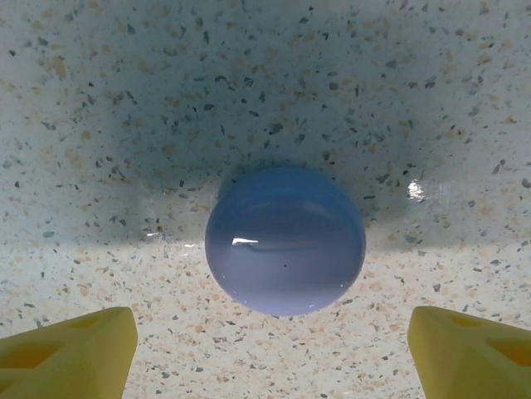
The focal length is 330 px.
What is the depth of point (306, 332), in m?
0.13
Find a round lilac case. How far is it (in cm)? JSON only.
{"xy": [285, 240], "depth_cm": 9.4}
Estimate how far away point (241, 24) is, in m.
0.09
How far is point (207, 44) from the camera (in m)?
0.09
